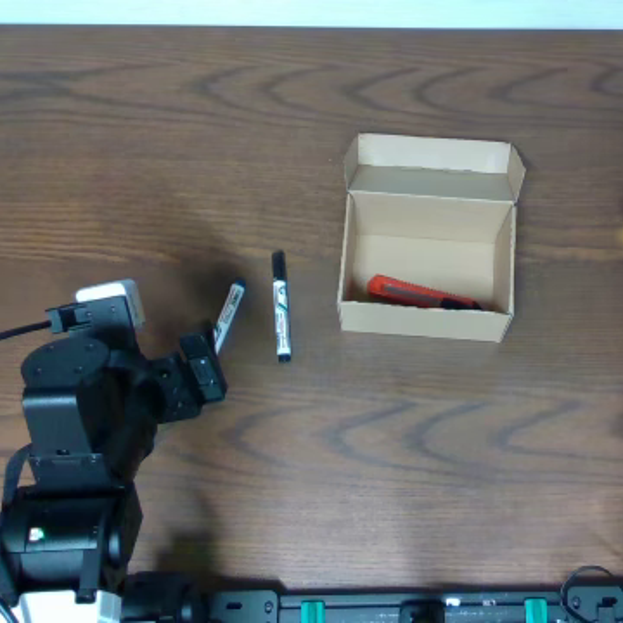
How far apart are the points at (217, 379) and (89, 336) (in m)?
0.137
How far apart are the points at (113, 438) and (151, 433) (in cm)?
4.6
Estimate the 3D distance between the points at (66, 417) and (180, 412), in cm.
15.9
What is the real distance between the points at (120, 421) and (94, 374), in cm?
5.0
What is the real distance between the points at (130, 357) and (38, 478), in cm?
14.1
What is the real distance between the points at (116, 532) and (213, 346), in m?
0.232
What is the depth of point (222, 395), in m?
0.684
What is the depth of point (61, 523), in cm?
50.7
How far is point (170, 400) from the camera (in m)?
0.663
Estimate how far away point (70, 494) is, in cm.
55.0
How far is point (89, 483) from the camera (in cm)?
54.6
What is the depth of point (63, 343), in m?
0.555
